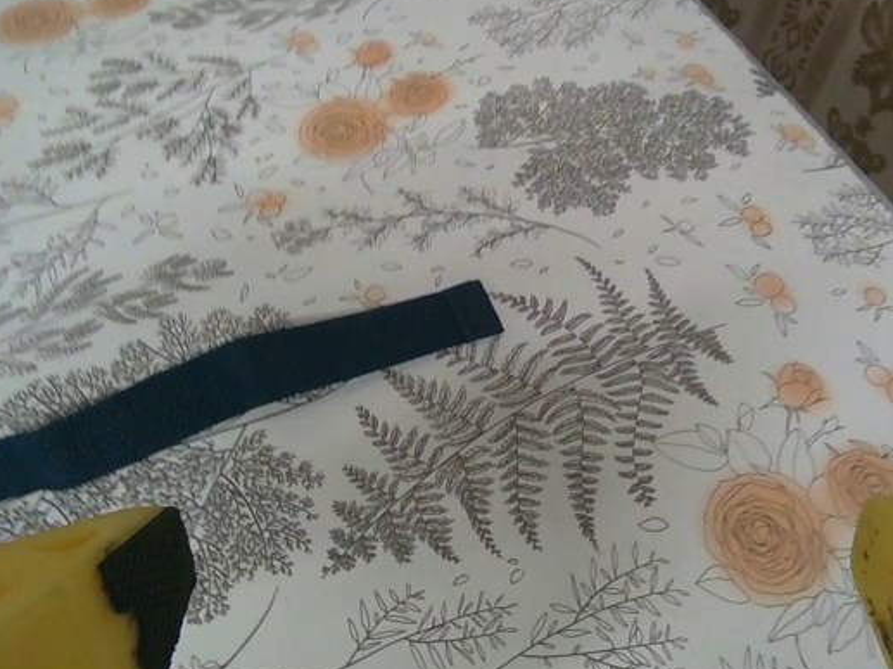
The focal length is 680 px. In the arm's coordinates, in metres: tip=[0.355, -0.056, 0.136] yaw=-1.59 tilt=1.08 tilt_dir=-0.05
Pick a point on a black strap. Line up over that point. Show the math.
Black strap: pixel (253, 372)
Spot straight below the gripper: (503, 659)
Offset right in the picture ≈ -0.086 m
Offset up in the picture ≈ 0.087 m
Picture right, in the arm's axes = (cos(yaw), sin(yaw)) = (cos(-1.59), sin(-1.59)) = (-0.019, -1.000)
Picture up, in the arm's axes = (-sin(yaw), cos(yaw)) = (1.000, -0.019)
Move = offset right * picture right + offset up * picture up = -0.086 * (-0.019, -1.000) + 0.087 * (1.000, -0.019) = (0.089, 0.084) m
Goal = tip + move = (0.355, -0.056) + (0.089, 0.084) = (0.444, 0.028) m
Distance to move = sqrt(0.089^2 + 0.084^2) = 0.122 m
Lined up before moving (within 0.02 m)? 0.122 >= 0.02, so no
